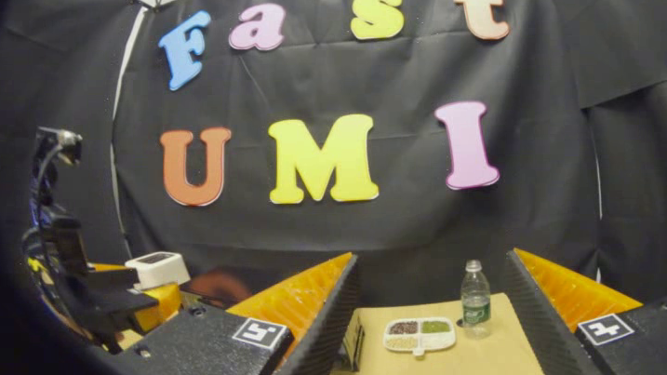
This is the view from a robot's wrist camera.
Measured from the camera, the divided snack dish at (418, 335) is 58.3 centimetres away.
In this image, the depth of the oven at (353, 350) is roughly 51.9 centimetres.
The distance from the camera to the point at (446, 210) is 86.9 centimetres.
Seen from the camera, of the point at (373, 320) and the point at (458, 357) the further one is the point at (373, 320).
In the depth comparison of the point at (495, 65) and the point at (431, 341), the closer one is the point at (431, 341).
